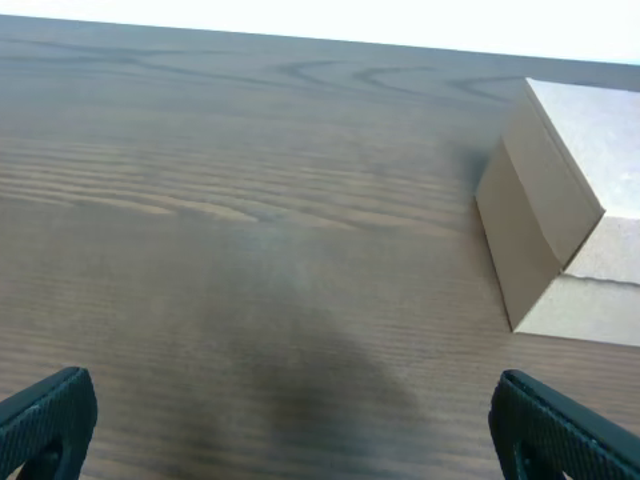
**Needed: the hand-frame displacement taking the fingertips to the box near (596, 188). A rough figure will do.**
right by 6 inches, up by 0 inches and forward by 5 inches

